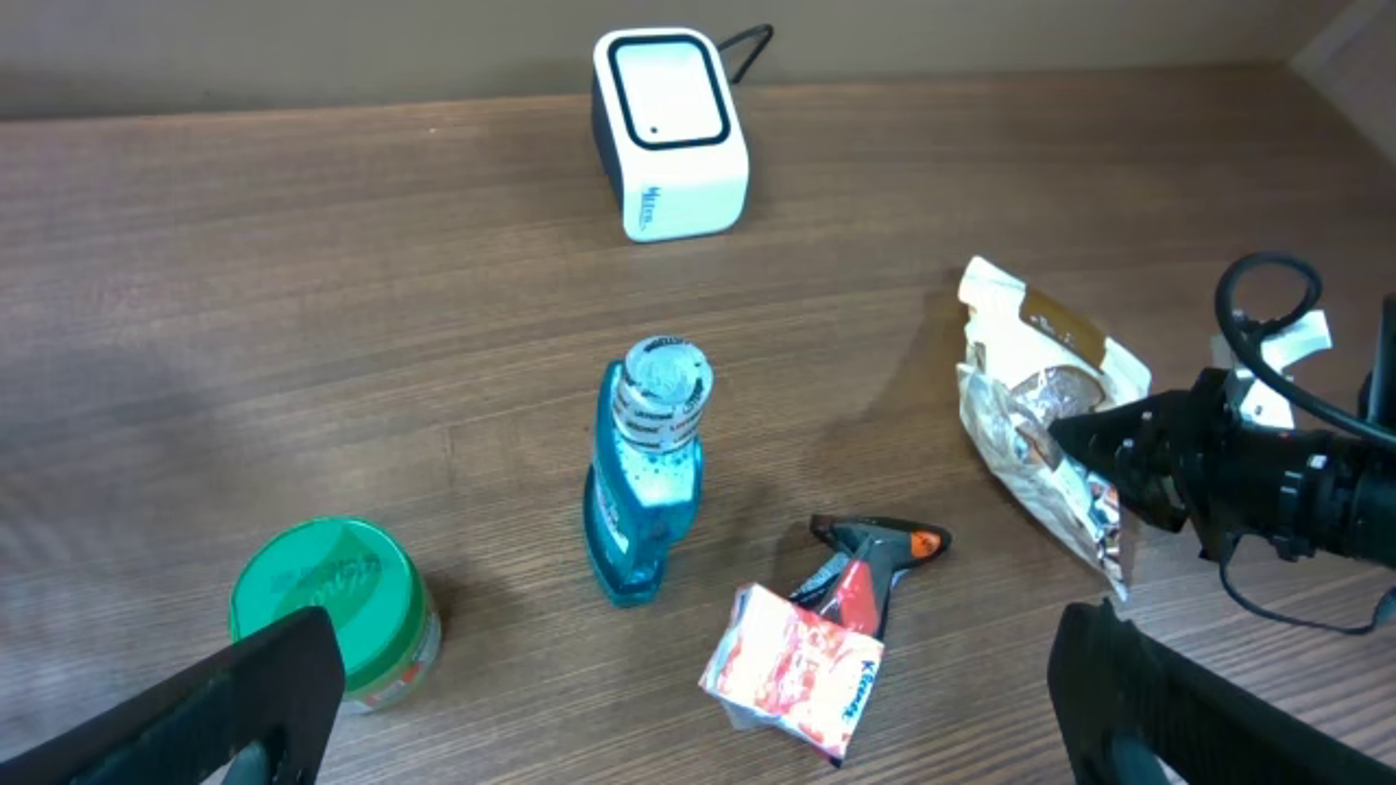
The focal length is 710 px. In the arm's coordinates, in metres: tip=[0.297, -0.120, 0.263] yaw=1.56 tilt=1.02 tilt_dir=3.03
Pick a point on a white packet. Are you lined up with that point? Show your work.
White packet: pixel (1043, 369)
Where the gripper would land if it went straight down: (600, 776)
Offset right in the image ≈ 0.270 m
Offset up in the image ≈ 0.242 m
Image right, in the arm's axes = (cos(yaw), sin(yaw)) = (cos(1.56), sin(1.56)) = (0.011, 1.000)
Image up, in the arm's axes = (-sin(yaw), cos(yaw)) = (-1.000, 0.011)
Move = offset right · image right + offset up · image up = 0.270 · (0.011, 1.000) + 0.242 · (-1.000, 0.011) = (-0.239, 0.273) m
Goal = tip + move = (0.297, -0.120) + (-0.239, 0.273) = (0.058, 0.153) m
Distance to move = √((-0.239)² + 0.273²) = 0.363 m
Lined up (within 0.02 m)? 0.363 ≥ 0.02, so no
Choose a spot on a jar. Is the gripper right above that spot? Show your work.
Jar: pixel (337, 565)
Where the gripper would land if it went straight down: (600, 776)
Offset right in the image ≈ -0.112 m
Offset up in the image ≈ 0.066 m
Image right, in the arm's axes = (cos(yaw), sin(yaw)) = (cos(1.56), sin(1.56)) = (0.011, 1.000)
Image up, in the arm's axes = (-sin(yaw), cos(yaw)) = (-1.000, 0.011)
Move = offset right · image right + offset up · image up = -0.112 · (0.011, 1.000) + 0.066 · (-1.000, 0.011) = (-0.067, -0.111) m
Goal = tip + move = (0.297, -0.120) + (-0.067, -0.111) = (0.230, -0.231) m
Distance to move = √((-0.067)² + (-0.111)²) = 0.130 m
Lined up (within 0.02 m)? 0.130 ≥ 0.02, so no
